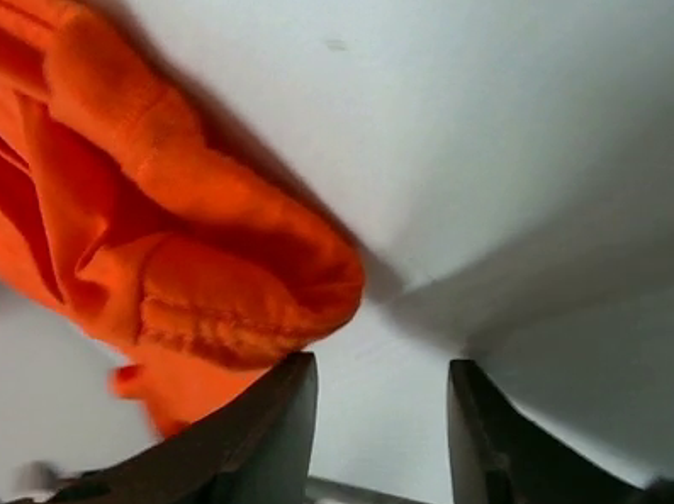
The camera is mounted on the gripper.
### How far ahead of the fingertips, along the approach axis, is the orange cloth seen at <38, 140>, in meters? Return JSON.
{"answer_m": 0.040}

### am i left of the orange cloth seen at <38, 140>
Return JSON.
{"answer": false}

